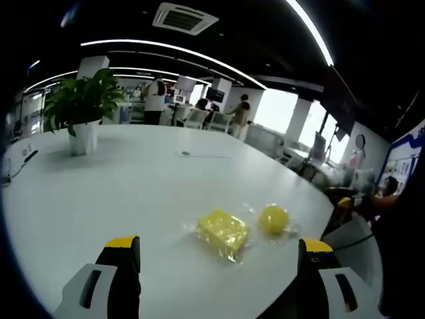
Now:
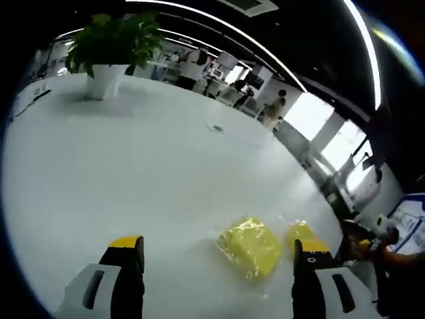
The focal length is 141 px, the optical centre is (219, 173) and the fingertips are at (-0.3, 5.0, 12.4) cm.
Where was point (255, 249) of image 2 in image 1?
[223, 231]
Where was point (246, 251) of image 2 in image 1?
[215, 234]
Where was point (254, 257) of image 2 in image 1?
[223, 237]
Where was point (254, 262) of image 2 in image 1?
[224, 241]
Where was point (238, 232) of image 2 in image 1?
[207, 222]
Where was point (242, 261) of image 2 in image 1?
[214, 241]
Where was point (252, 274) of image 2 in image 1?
[221, 249]
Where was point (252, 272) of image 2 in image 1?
[221, 248]
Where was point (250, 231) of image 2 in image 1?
[217, 219]
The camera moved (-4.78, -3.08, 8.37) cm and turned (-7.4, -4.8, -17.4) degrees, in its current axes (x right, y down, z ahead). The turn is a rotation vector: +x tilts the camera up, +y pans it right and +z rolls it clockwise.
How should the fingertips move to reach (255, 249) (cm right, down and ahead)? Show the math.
In image 1: (223, 231)
Lens distortion: too large to triangulate
Estimated depth: about 17.0 cm
Right of the camera: about 4.9 cm
Down from the camera: about 10.5 cm
Offset = (right, down, depth) - fingertips = (4.9, 10.5, 17.0) - (-0.3, 5.0, 12.4) = (5.2, 5.5, 4.6) cm
If I closed now, would that point be between the fingertips? no
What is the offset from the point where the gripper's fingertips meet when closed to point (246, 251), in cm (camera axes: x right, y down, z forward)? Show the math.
In image 1: (215, 234)
Lens distortion: too large to triangulate
Estimated depth: about 16.1 cm
Right of the camera: about 3.4 cm
Down from the camera: about 10.2 cm
Offset = (right, down, depth) - fingertips = (3.4, 10.2, 16.1) - (-0.3, 5.0, 12.4) = (3.7, 5.2, 3.7) cm
If I closed now, would that point be between the fingertips? no
